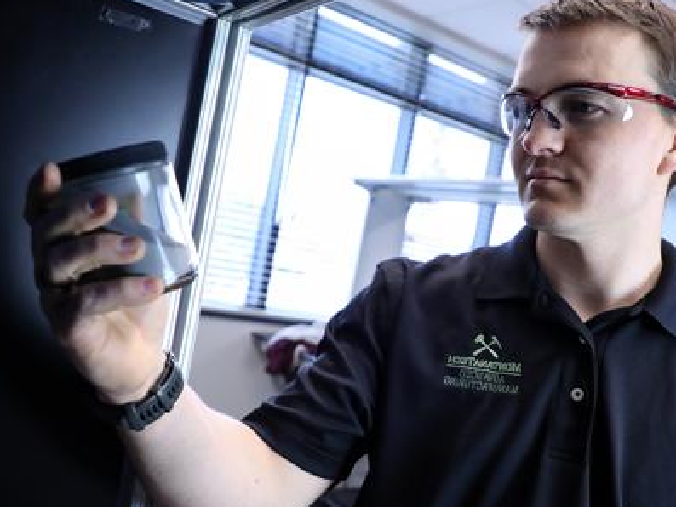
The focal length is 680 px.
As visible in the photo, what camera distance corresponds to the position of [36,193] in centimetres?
50

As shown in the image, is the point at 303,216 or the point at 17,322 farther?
the point at 303,216

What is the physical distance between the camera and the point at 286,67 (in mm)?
3779

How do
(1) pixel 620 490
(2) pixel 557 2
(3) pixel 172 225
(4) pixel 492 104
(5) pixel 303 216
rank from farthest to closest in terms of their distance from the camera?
(4) pixel 492 104 > (5) pixel 303 216 > (2) pixel 557 2 > (1) pixel 620 490 > (3) pixel 172 225

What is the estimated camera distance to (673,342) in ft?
2.52

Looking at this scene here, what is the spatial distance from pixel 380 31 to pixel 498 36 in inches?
27.8

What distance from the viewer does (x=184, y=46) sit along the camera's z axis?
79 cm

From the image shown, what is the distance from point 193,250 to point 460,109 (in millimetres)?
4251

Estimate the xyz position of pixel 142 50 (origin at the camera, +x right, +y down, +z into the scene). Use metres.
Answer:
(-0.21, -0.22, 0.76)

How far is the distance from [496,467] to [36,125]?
602 mm

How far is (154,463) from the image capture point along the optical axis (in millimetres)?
663

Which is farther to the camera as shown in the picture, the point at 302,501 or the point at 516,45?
the point at 516,45

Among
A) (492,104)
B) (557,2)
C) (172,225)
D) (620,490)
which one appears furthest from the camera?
(492,104)

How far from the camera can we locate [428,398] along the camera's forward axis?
2.61 feet

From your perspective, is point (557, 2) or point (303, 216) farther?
point (303, 216)

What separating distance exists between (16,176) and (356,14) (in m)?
3.54

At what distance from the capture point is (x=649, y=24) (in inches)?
30.9

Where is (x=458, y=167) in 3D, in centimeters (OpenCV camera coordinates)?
(85, -60, 475)

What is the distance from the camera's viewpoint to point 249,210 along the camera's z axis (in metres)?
3.71

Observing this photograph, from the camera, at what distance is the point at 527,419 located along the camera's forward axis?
0.75 m

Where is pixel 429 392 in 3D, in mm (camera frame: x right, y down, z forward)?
(109, 164, 797)

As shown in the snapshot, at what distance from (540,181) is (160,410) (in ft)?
1.55

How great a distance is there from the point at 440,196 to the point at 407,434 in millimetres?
1836
